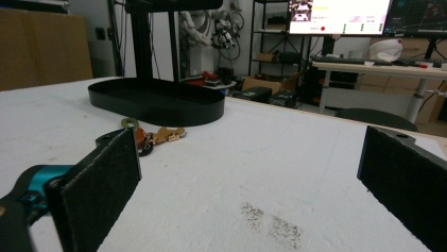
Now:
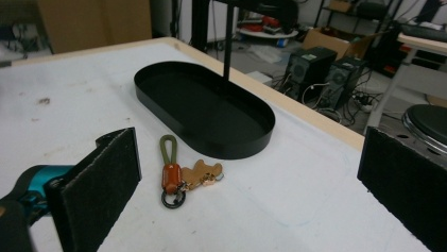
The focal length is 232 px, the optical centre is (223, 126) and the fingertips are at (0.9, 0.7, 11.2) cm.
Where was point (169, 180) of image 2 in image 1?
[136, 138]
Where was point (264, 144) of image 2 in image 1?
[219, 114]
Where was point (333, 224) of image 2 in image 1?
[289, 146]
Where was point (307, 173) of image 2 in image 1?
[260, 126]
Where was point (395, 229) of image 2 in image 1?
[336, 142]
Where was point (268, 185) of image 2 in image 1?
[228, 135]
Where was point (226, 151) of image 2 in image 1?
[186, 119]
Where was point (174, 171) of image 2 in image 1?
[139, 132]
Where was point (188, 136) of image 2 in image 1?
[149, 113]
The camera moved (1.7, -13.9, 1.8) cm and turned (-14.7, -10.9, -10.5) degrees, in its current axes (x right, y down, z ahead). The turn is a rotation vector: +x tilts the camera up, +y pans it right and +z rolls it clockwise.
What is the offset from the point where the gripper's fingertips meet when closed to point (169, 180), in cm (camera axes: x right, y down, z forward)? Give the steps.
In image 1: (136, 138)
Lens distortion: small
Corrected for the turn = (136, 138) rotated by (14.7, 10.9, 10.5) degrees = (187, 67)
Parallax in y = 67 - 180 = -113 px
Pixels from centre = 67 - 126 = -59 px
Depth = (focal length * move down - pixels from centre * move ahead) / parallax = (232 * (-13.9) - (-59) * 1.8) / (-113) = (-3224.8 - (-106.2)) / (-113) = -3118.6 / (-113) = 27.6 cm
Right of the camera = (x - centre x) * depth / focal length = (169 - 223) * 27.6 / 232 = -6.4 cm
Down from the camera = (y - centre y) * depth / focal length = (180 - 126) * 27.6 / 232 = 6.4 cm
Offset = (right, down, depth) - fingertips = (-6.4, 6.4, 27.6) - (0.9, 0.7, 11.2) = (-7.3, 5.7, 16.4) cm
Between the fingers? no
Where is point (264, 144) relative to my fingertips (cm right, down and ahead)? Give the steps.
In image 1: (219, 114)
Lens distortion: small
Corrected for the turn = (219, 114) rotated by (14.7, 10.9, 10.5) degrees = (273, 55)
Parallax in y = 55 - 144 = -89 px
Pixels from centre = 55 - 126 = -71 px
Depth = (focal length * move down - pixels from centre * move ahead) / parallax = (232 * (-13.9) - (-71) * 1.8) / (-89) = (-3224.8 - (-127.8)) / (-89) = -3097 / (-89) = 34.8 cm
Right of the camera = (x - centre x) * depth / focal length = (264 - 223) * 34.8 / 232 = 6.1 cm
Down from the camera = (y - centre y) * depth / focal length = (144 - 126) * 34.8 / 232 = 2.7 cm
Offset = (right, down, depth) - fingertips = (6.1, 2.7, 34.8) - (0.9, 0.7, 11.2) = (5.2, 2.0, 23.6) cm
Between the fingers? no
